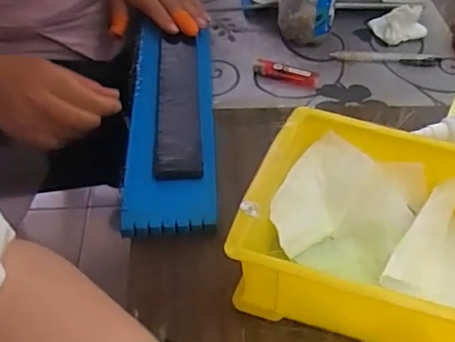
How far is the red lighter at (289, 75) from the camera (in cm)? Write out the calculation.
Edge pixels: (253, 66), (318, 83)
Actual span: about 7.9 cm
Span in the image = sqrt((318 - 253)^2 + (83 - 66)^2) = 67 px
Focal length: about 560 px
Depth = focal length * actual span / span in the image = 560 * 7.9 / 67 = 66.0 cm
